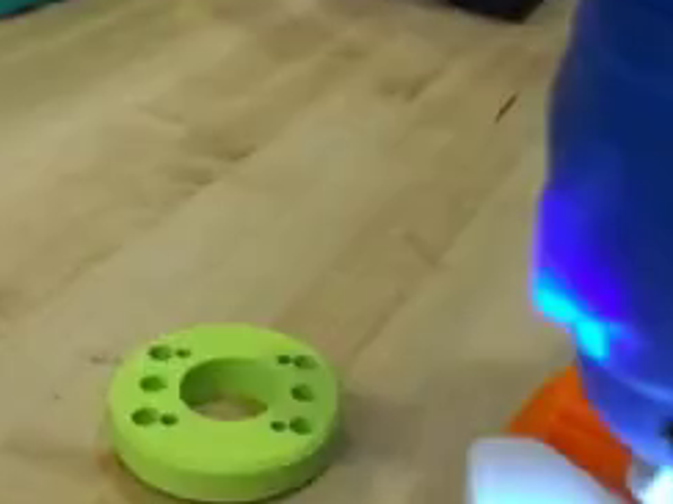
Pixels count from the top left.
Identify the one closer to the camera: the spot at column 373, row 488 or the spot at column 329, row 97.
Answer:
the spot at column 373, row 488
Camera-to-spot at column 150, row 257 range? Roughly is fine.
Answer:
around 19 in
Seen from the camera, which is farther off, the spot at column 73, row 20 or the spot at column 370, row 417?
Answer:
the spot at column 73, row 20
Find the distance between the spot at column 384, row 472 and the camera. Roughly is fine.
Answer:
around 15 in
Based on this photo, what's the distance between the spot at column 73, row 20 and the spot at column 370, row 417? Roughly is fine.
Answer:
around 18 in
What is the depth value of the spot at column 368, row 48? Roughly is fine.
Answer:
around 29 in
